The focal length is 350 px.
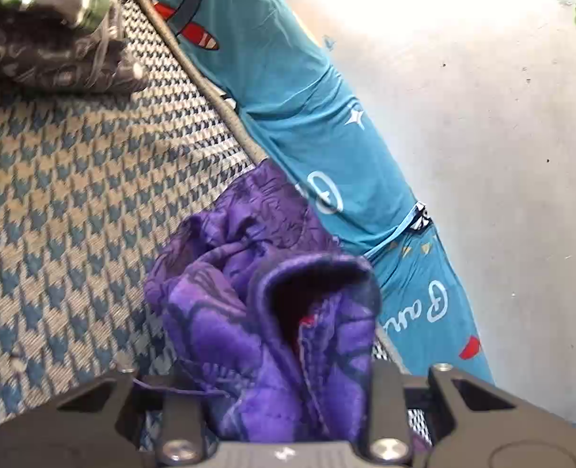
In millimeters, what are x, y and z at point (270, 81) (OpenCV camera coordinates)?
(-26, -236, 511)

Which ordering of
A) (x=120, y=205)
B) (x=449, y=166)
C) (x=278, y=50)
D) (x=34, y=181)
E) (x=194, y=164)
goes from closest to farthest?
(x=34, y=181) → (x=120, y=205) → (x=194, y=164) → (x=278, y=50) → (x=449, y=166)

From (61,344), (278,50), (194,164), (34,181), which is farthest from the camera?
(278,50)

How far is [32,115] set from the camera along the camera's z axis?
0.205m

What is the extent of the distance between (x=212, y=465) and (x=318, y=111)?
1.728 feet

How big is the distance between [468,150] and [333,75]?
0.285 m

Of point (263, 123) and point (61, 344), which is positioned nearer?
point (61, 344)

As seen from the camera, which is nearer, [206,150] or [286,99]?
[206,150]

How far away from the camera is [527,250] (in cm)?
63.5

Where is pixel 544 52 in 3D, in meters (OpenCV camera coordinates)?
(0.480, -0.356, 0.471)

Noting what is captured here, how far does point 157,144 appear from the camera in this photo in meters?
0.325

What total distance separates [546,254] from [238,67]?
0.722 metres

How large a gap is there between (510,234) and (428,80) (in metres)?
0.354

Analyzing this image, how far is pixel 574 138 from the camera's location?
51.8cm

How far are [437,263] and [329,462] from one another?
61.6cm

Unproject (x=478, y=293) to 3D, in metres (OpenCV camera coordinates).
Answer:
(0.424, 0.124, 0.696)

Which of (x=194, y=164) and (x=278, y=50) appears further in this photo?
(x=278, y=50)

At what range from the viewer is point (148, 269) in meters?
0.260

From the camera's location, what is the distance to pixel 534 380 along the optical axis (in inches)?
30.08

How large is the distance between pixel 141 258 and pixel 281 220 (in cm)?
17.0

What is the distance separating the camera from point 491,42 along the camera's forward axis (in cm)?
49.4

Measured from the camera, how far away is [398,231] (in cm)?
56.7

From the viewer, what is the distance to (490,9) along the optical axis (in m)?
0.467
